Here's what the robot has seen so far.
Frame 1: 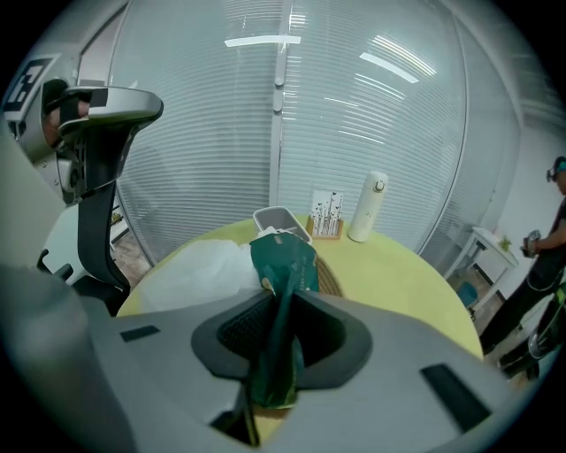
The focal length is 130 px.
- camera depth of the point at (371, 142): 41.4 centimeters.
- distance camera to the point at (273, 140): 42.2 centimeters.
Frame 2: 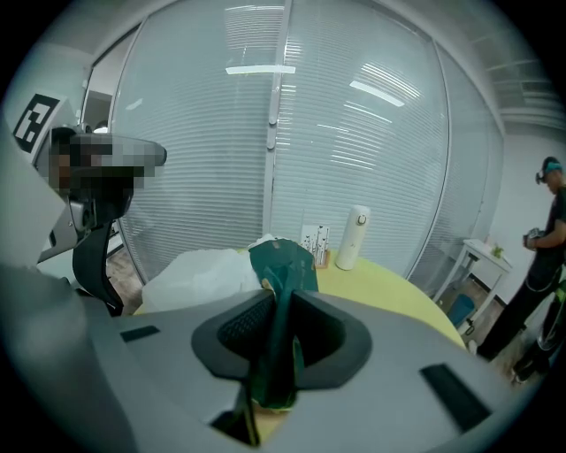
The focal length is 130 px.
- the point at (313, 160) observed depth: 49.1 centimeters.
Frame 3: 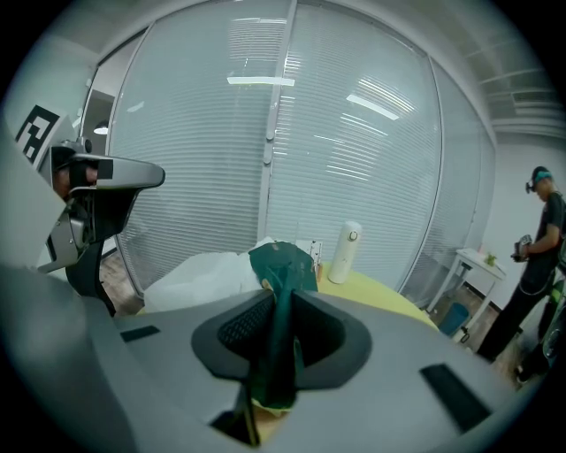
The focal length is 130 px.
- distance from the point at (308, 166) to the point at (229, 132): 35.1 centimeters.
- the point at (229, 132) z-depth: 45.5 centimeters.
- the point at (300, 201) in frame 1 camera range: 57.4 centimeters.
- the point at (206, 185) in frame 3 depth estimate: 52.1 centimeters.
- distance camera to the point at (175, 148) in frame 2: 45.2 centimeters.
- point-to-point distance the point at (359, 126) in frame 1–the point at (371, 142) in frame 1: 7.9 centimeters.
